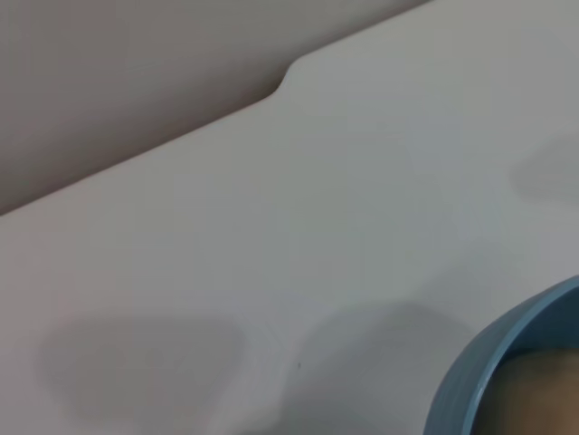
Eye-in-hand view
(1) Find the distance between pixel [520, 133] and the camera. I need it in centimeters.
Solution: 44.4
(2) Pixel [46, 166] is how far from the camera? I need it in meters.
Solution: 0.376
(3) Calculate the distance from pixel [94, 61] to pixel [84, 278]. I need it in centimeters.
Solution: 13.1
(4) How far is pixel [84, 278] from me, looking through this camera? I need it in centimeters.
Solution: 31.9
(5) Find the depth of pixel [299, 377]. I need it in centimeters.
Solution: 30.2
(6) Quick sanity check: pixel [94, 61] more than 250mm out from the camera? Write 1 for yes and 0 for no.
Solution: 1
